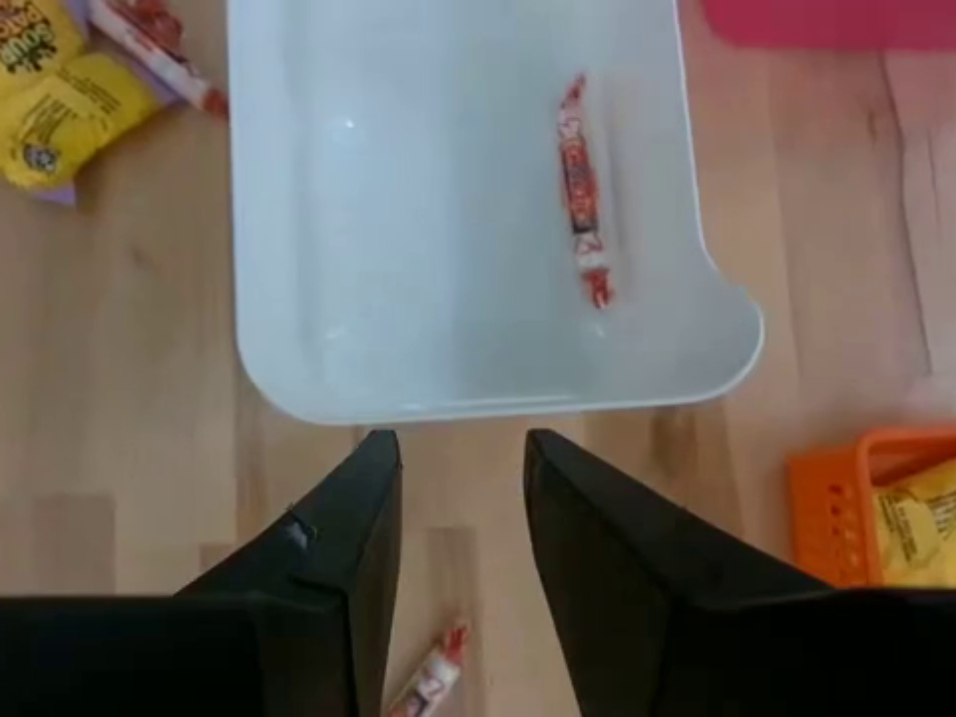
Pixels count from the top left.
Which lateral direction decreases the gripper's distance from the yellow-orange packet near (935, 512)? right
Quick one: is the gripper right or left of the orange bin near (819, 496) in the frame? left
Picture the gripper moving 120 millimetres forward the way it points: would its fingertips end up short of the orange bin near (819, 496)? nope
So the gripper's too far from the yellow-orange packet near (935, 512) — which way should it move in the image, up or down? down
